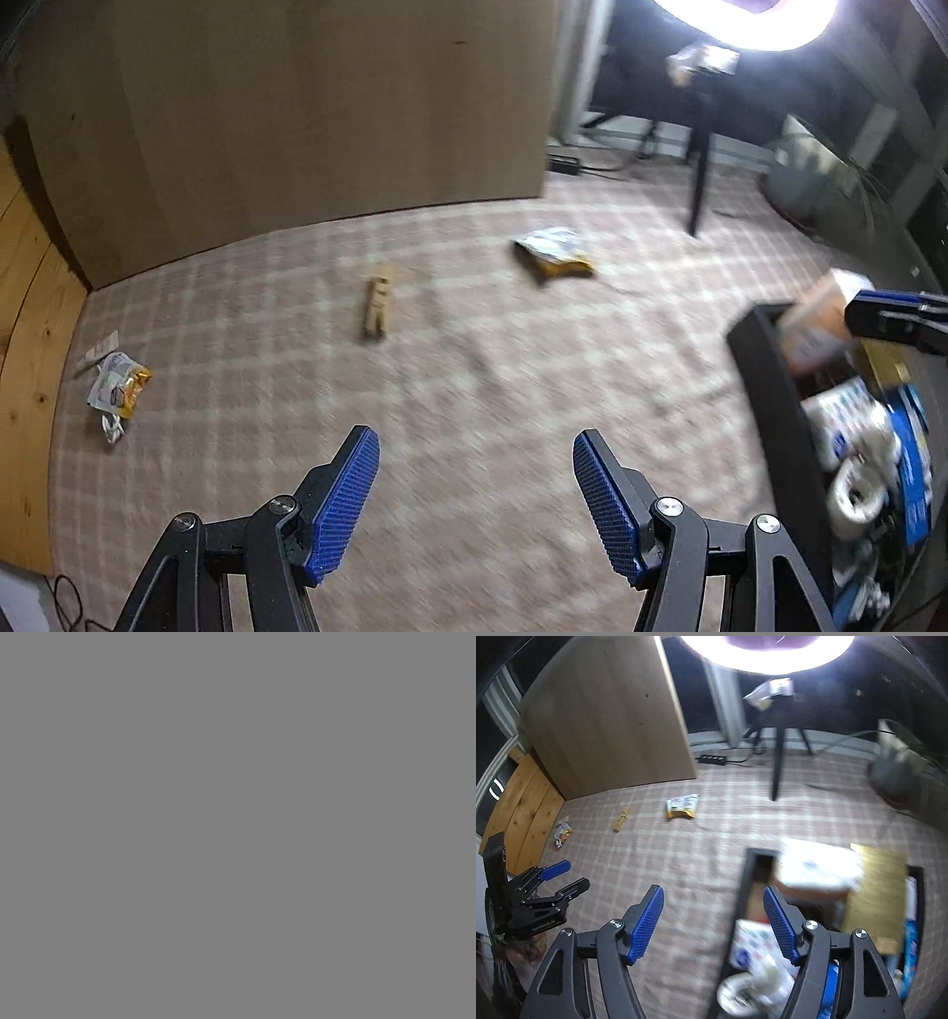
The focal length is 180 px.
The tripod located at <778, 766> has a depth from the camera of 281 mm.
Measured from the camera, the power strip located at <714, 759> sits behind the black container located at <746, 872> by 166 mm.
Looking at the small crumpled wrapper located at <562, 834> and the yellow snack packet located at <682, 806>, the one further back is the small crumpled wrapper.
Between the spot at pixel <595, 838> and the spot at pixel <599, 804>, the one lying at greater depth is the spot at pixel <599, 804>.
From where the picture was taken, the wooden clothespin located at <623, 816> is about 376 mm away.
